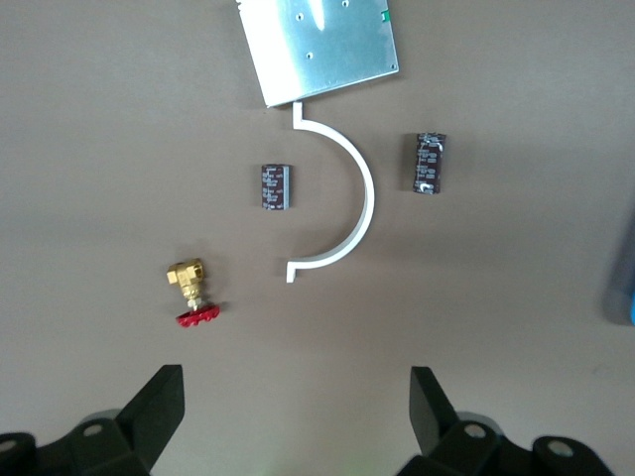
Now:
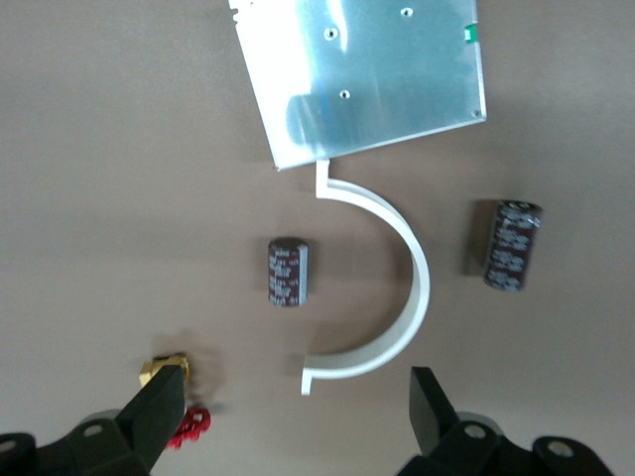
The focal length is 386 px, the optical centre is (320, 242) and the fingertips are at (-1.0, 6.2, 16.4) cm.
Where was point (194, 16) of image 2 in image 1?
[211, 10]
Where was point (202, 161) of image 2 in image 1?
[215, 109]
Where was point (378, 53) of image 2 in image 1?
[329, 28]
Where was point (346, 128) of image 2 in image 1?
[311, 78]
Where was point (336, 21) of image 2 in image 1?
[302, 9]
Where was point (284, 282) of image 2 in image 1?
[273, 191]
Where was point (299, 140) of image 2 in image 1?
[280, 87]
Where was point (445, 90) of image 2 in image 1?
[372, 52]
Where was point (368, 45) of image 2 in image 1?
[322, 23]
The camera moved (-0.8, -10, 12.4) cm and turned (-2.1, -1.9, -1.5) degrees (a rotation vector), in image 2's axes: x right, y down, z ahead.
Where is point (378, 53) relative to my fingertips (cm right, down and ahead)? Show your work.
Match in image 1: (329, 28)
Lens distortion: small
Corrected for the turn = (329, 28) rotated by (2.1, 1.9, 1.5) degrees = (348, 9)
Shift in y = 9 - 53 = -44 px
Pixels from centre = 9 - 242 = -233 px
Depth = (focal length × move down - pixels from centre × move ahead) / shift = (386 × (-10) - (-233) × 12.4) / (-44) = (-3860 - (-2889.2)) / (-44) = -970.8 / (-44) = 22.1 cm
Right of the camera = (x - centre x) × depth / focal length = (378 - 320) × 22.1 / 386 = 3.3 cm
Down from the camera = (y - centre y) × depth / focal length = (53 - 242) × 22.1 / 386 = -10.8 cm
From the fingertips = (right, down, depth) - fingertips = (3.3, -10.8, 22.1) - (-1.0, 6.2, 16.4) = (4.3, -17.0, 5.7) cm
Between the fingers? no
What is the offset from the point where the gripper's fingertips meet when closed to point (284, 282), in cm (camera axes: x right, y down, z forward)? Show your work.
Match in image 1: (273, 191)
Lens distortion: small
Corrected for the turn = (273, 191) rotated by (2.1, 1.9, 1.5) degrees = (287, 176)
Shift in y = 176 - 282 = -106 px
Pixels from centre = 176 - 242 = -66 px
Depth = (focal length × move down - pixels from centre × move ahead) / shift = (386 × (-10) - (-66) × 12.4) / (-106) = (-3860 - (-818.4)) / (-106) = -3041.6 / (-106) = 28.7 cm
Right of the camera = (x - centre x) × depth / focal length = (284 - 320) × 28.7 / 386 = -2.7 cm
Down from the camera = (y - centre y) × depth / focal length = (282 - 242) × 28.7 / 386 = 3.0 cm
From the fingertips = (right, down, depth) - fingertips = (-2.7, 3.0, 28.7) - (-1.0, 6.2, 16.4) = (-1.7, -3.2, 12.3) cm
Between the fingers? no
